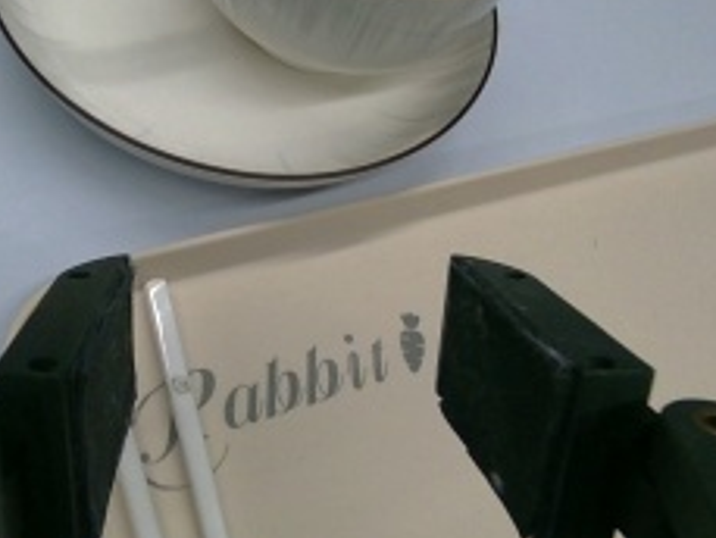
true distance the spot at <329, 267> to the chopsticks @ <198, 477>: 8.1 centimeters
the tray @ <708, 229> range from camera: 29.0 centimeters
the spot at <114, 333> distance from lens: 8.8 centimeters
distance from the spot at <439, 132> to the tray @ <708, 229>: 12.8 centimeters
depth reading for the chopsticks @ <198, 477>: 17.9 centimeters
